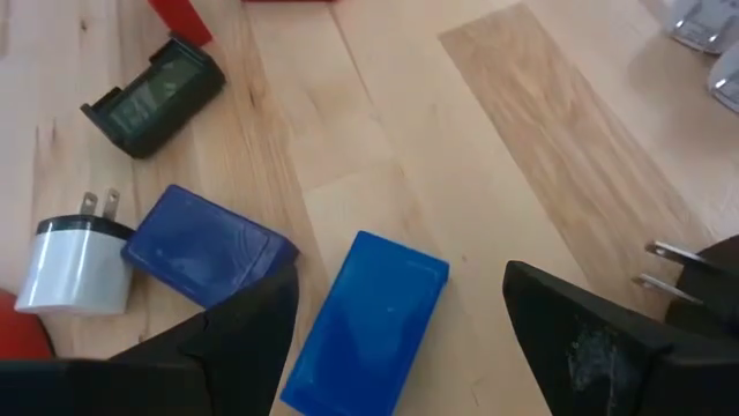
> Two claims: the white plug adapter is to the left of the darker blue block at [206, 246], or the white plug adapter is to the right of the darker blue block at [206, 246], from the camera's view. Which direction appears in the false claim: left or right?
Right.
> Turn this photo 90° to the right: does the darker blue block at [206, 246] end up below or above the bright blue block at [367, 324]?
Above.
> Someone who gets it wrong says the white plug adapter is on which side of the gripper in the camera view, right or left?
Right.
